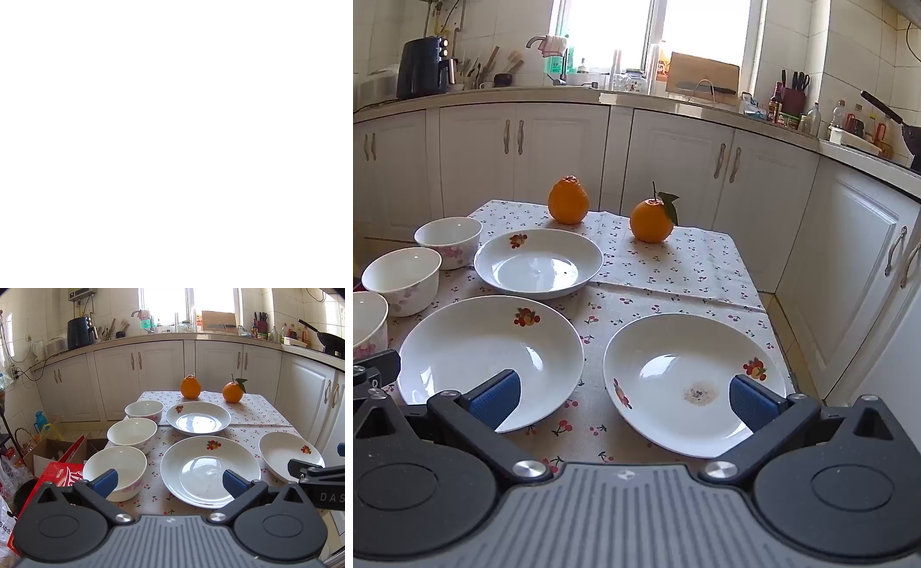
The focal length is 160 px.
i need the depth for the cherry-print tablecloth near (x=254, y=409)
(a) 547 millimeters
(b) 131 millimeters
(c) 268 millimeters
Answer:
(a) 547 millimeters
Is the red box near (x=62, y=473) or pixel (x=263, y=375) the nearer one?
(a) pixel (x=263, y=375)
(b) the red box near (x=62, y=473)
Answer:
(b) the red box near (x=62, y=473)
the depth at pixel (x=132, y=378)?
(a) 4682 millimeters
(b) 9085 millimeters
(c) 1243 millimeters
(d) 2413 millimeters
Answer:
(c) 1243 millimeters
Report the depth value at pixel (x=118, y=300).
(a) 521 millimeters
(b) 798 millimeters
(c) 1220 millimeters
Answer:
(c) 1220 millimeters
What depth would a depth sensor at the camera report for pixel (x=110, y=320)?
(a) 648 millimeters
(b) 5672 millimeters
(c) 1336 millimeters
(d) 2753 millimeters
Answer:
(c) 1336 millimeters
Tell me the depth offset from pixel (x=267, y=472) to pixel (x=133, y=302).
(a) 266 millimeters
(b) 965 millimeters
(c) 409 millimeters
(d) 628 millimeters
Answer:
(b) 965 millimeters
